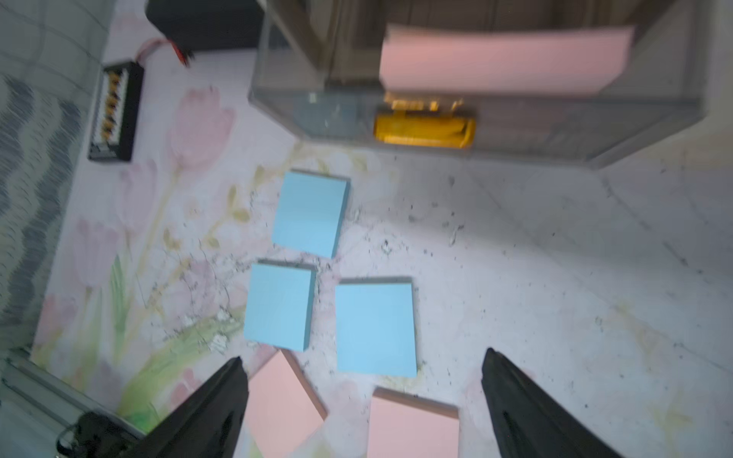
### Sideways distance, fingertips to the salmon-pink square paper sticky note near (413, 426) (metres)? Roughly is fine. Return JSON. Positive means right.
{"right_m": 0.04}

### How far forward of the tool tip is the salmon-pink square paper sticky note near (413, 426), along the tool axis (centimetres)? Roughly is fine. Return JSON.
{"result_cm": 6}

